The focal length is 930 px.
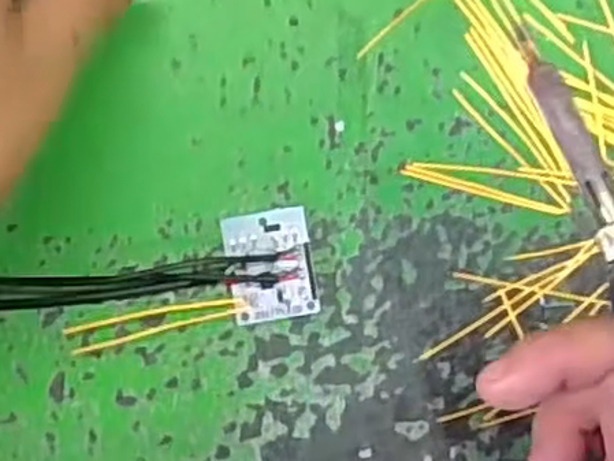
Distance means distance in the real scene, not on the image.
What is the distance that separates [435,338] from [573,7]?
0.111 m

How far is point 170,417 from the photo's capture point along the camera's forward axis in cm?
27.9

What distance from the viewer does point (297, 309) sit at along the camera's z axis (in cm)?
27.7

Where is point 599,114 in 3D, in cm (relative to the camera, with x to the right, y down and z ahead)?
(9.1, -3.6, 28.8)

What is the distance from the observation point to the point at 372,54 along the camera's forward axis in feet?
0.926

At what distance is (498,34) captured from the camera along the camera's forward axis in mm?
285

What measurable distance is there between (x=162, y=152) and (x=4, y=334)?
0.070 m

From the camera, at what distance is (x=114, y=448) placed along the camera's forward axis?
278mm

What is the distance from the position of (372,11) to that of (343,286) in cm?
8.3

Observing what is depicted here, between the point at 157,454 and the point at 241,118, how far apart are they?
0.104 m

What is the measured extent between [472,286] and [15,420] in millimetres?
142

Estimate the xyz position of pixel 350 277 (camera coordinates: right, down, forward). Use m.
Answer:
(0.013, 0.014, 0.283)

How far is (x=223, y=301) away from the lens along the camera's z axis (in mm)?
279

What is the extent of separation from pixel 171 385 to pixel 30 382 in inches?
1.60

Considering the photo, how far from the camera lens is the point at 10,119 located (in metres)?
0.208

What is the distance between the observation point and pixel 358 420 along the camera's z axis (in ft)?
0.938

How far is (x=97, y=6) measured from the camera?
0.232m

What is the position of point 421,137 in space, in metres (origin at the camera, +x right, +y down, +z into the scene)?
(0.035, -0.028, 0.285)
